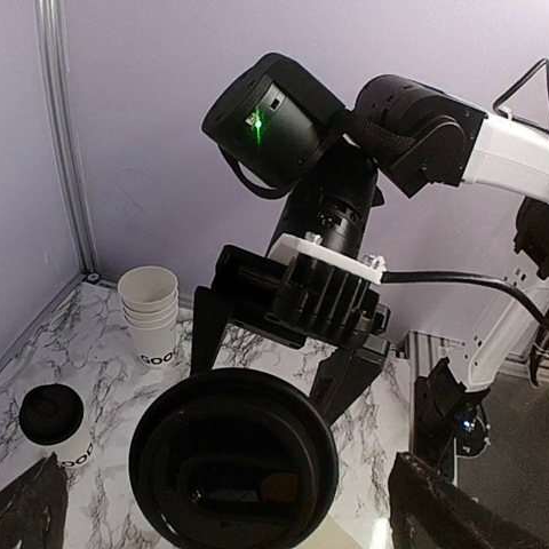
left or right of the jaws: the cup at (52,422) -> left
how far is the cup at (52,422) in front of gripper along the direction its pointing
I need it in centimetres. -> 24.9 centimetres
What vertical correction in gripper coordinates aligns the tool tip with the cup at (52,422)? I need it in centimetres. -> 24.5 centimetres down
